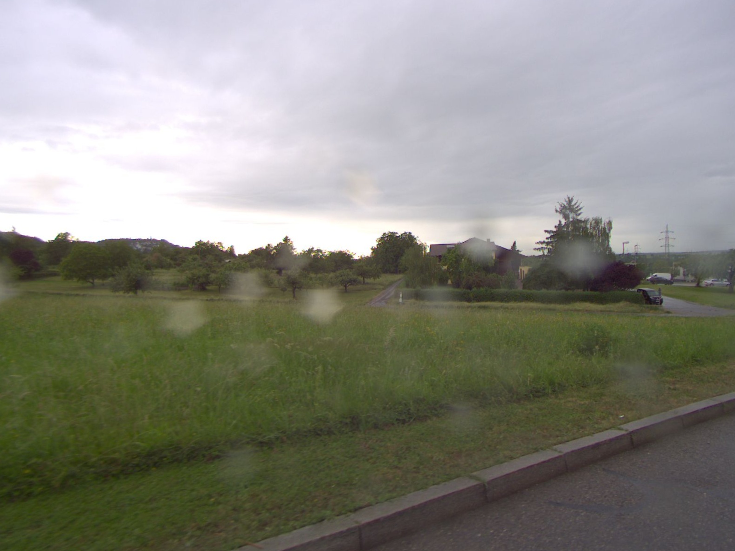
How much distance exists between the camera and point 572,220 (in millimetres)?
63114

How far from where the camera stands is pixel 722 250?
7555cm

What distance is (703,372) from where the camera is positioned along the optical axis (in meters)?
6.70

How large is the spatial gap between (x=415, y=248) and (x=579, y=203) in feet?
77.4

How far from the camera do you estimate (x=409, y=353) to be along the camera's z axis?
6.30 meters

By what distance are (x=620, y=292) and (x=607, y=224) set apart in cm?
1466

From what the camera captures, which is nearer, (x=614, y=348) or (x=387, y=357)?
(x=387, y=357)

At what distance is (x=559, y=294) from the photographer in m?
60.7

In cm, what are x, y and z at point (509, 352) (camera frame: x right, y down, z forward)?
(222, 117, 719)

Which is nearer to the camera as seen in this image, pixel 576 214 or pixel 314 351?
pixel 314 351

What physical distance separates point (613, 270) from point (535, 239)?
35.7 ft

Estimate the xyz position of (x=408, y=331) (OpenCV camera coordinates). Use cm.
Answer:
(79, 104, 880)

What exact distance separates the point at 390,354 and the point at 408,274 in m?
66.2

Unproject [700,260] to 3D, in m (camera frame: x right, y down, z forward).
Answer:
(56.79, -2.50, 78.31)

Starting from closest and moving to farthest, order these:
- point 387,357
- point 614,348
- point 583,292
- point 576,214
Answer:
point 387,357 < point 614,348 < point 583,292 < point 576,214

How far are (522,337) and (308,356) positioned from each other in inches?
182

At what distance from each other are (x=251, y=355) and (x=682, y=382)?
5559 mm

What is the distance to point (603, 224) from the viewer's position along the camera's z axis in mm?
69335

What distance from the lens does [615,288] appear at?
59.1 metres

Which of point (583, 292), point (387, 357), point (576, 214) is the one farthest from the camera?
point (576, 214)

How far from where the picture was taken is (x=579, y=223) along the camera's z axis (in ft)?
208

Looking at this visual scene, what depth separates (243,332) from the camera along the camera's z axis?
8.68 meters

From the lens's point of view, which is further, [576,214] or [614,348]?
[576,214]
